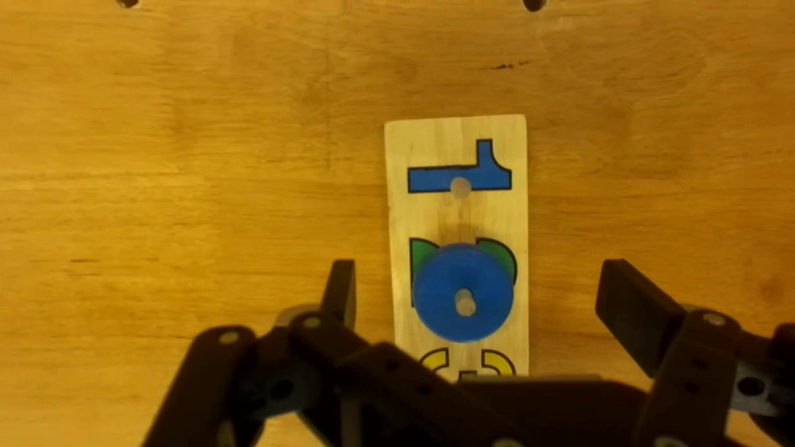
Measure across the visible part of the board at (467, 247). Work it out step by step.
True size ≈ 5.6 cm
Opposite edges: (390, 251), (527, 245)
Size in pixels = √((527 - 390)² + (251 - 245)²) = 137 px
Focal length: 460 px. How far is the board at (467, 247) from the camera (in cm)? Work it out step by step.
Distance from the camera = focal length × true size / size in pixels = 460 × 5.6 / 137 = 18.8 cm
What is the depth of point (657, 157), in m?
0.18
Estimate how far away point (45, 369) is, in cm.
20.9
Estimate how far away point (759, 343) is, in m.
0.12
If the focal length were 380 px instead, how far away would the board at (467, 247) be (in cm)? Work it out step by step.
Distance from the camera = focal length × true size / size in pixels = 380 × 5.6 / 137 = 15.5 cm
